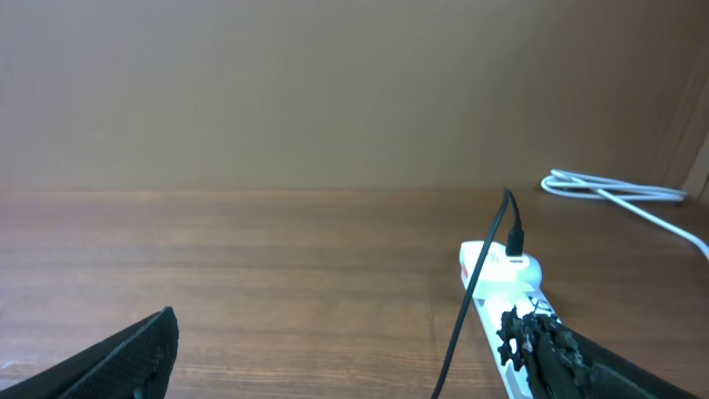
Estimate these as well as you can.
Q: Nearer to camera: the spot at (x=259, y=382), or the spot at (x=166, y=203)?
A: The nearer one is the spot at (x=259, y=382).
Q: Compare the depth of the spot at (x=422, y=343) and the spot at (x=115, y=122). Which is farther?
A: It's the spot at (x=115, y=122).
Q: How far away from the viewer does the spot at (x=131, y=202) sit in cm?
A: That's 60.7 centimeters.
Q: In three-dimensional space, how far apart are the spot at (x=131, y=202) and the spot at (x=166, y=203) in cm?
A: It's about 6.5 centimeters.
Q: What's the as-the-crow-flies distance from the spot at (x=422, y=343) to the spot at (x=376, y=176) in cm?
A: Best guess: 35.1 centimeters.
